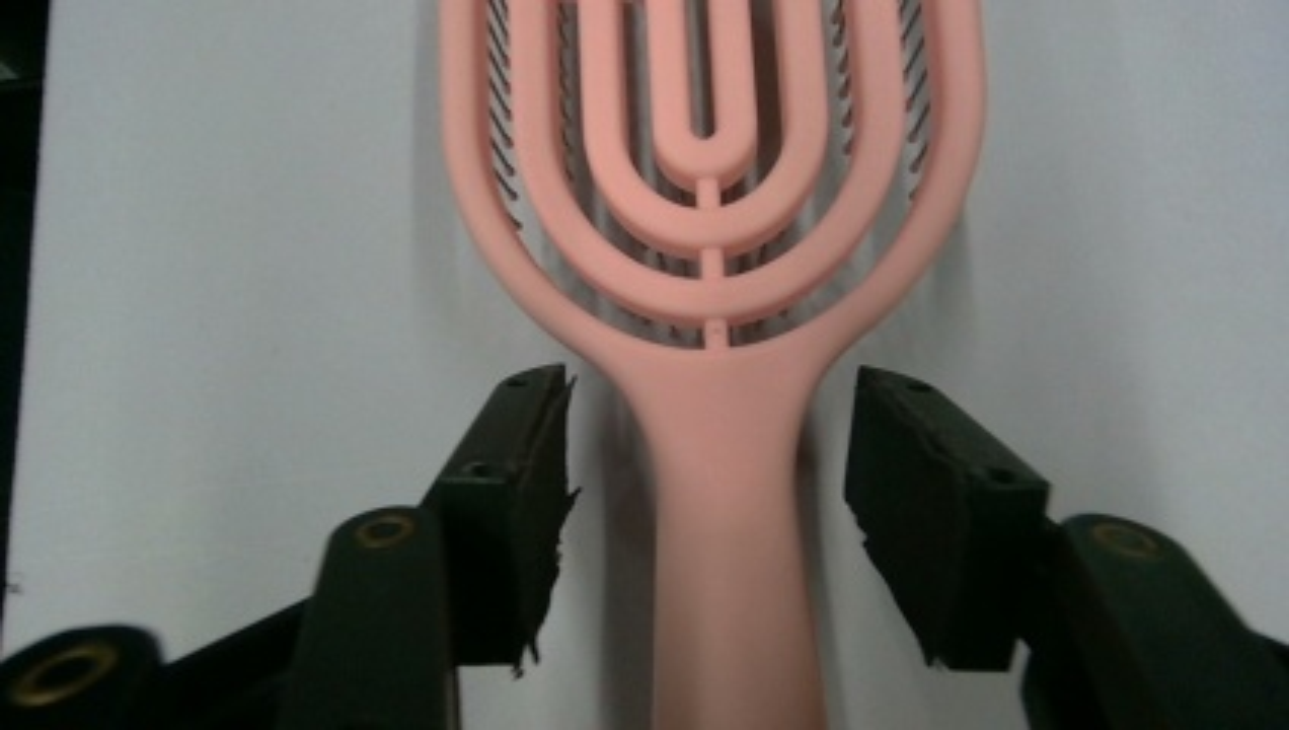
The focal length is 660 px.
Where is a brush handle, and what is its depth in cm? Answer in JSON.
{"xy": [737, 655], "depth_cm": 8.7}
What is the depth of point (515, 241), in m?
0.093
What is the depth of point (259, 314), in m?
0.122
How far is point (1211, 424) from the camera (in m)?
0.118
